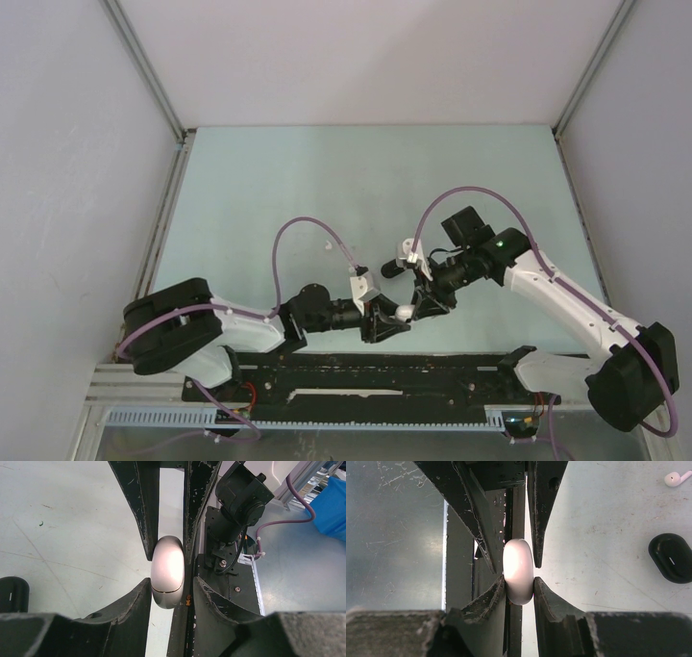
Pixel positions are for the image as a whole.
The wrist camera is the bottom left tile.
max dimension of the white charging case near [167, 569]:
5.3 centimeters
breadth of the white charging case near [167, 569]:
2.2 centimeters
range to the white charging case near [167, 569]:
11.1 centimeters
